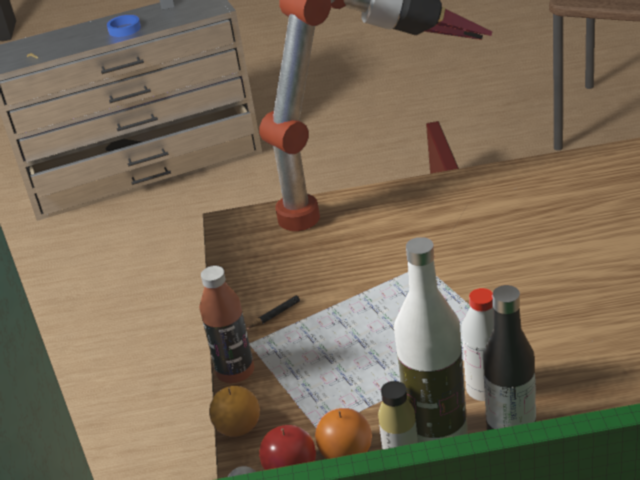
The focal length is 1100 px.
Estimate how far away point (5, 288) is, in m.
1.793
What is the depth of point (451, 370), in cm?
126.3
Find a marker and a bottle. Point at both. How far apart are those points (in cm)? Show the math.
Marker: pixel (276, 311), depth ≈ 159.9 cm
Bottle: pixel (225, 328), depth ≈ 144.4 cm
Difference across the image ≈ 6.2 cm
Depth difference = 159.9 - 144.4 = 15.5 cm
Total distance = √(difference across the image² + depth difference²) = √(6.2² + 15.5²) = 16.7 cm
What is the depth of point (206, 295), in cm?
143.1
